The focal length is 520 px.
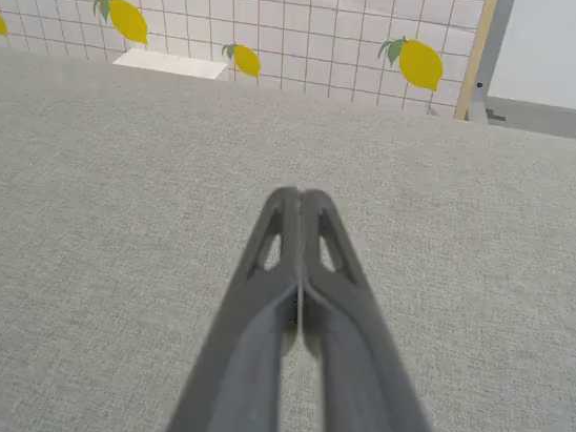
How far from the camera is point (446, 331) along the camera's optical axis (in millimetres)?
267

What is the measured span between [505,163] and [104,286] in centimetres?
29.6

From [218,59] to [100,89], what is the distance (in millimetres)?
581

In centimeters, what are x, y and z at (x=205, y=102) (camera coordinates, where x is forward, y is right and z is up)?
(44.0, -7.1, 9.8)

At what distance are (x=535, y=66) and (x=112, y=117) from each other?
90.8 centimetres

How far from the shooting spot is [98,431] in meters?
0.227

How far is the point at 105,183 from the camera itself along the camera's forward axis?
1.120ft

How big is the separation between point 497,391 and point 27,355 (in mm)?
218

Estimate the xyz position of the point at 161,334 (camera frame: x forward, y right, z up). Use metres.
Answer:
(0.260, -0.061, -0.057)

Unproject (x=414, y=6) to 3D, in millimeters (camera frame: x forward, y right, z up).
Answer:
(840, 214, 351)

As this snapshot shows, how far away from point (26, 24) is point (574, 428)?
1183 millimetres

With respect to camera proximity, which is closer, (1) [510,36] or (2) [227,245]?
(2) [227,245]

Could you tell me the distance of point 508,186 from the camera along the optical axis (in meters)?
0.367

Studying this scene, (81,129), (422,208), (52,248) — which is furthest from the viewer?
(81,129)

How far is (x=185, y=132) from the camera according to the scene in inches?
15.53

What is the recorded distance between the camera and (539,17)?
37.64 inches

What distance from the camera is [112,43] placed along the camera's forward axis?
1037 mm

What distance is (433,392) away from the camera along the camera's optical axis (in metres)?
0.243

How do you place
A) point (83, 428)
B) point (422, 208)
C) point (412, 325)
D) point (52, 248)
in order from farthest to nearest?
point (422, 208)
point (52, 248)
point (412, 325)
point (83, 428)

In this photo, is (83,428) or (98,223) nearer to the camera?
(83,428)

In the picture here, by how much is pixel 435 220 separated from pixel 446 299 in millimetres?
64

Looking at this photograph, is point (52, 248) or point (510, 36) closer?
point (52, 248)

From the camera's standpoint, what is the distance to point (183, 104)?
1.422ft
